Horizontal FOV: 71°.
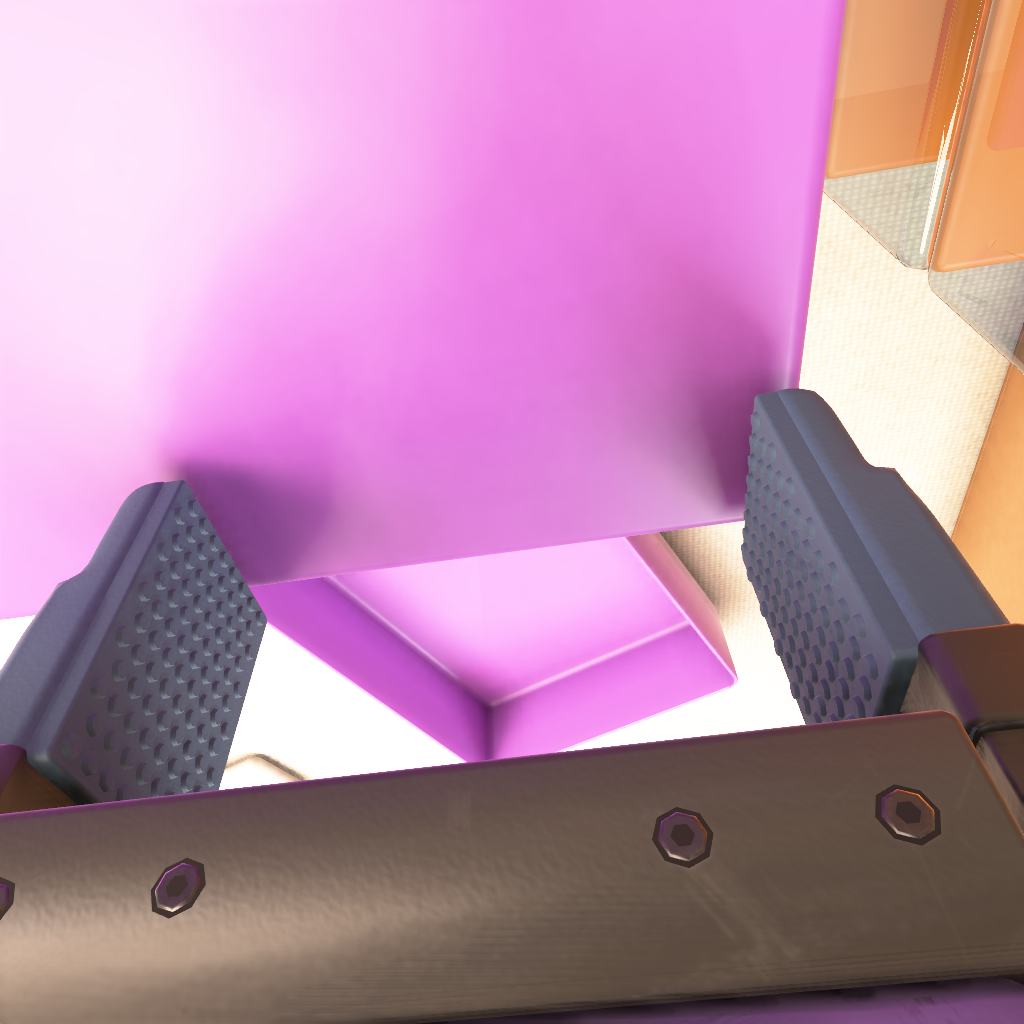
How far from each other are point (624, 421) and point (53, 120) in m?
0.091

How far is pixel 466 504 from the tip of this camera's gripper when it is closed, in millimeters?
7

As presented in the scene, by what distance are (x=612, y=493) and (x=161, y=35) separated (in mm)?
95

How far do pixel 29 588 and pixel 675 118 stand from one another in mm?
148

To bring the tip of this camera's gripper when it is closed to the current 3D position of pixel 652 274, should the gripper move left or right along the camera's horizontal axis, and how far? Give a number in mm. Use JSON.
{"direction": "right", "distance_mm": 27}

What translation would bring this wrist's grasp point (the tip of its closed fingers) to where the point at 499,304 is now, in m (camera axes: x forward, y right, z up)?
(-0.021, 0.004, 0.033)

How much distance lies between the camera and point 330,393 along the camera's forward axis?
12.0 centimetres

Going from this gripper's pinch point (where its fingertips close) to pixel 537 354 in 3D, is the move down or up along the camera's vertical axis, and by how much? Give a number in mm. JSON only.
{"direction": "up", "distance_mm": 27}

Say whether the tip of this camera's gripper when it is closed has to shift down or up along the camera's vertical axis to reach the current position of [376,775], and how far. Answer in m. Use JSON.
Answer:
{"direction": "down", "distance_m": 0.023}

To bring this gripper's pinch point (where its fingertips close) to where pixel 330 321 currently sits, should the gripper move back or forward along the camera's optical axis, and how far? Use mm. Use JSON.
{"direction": "back", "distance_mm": 20}

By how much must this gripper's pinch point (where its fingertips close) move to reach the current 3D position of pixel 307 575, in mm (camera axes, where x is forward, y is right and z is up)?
(17, -36, -12)

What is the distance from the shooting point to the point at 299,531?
0.458ft

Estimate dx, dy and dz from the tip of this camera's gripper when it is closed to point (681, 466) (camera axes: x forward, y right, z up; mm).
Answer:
(1, 37, 10)

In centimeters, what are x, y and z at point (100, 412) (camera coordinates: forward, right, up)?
(12.1, -6.9, 1.7)

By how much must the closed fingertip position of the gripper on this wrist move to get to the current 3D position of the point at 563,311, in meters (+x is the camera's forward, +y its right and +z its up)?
(-0.020, 0.014, 0.032)

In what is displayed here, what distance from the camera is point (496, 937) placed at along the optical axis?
0.182 ft

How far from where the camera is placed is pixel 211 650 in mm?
122

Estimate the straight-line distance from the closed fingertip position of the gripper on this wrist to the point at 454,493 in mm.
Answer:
8

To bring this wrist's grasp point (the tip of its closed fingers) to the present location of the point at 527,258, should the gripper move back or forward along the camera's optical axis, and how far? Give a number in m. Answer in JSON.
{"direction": "back", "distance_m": 0.026}

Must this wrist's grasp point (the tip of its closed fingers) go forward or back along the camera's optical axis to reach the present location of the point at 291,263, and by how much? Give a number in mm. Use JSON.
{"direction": "back", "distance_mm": 26}
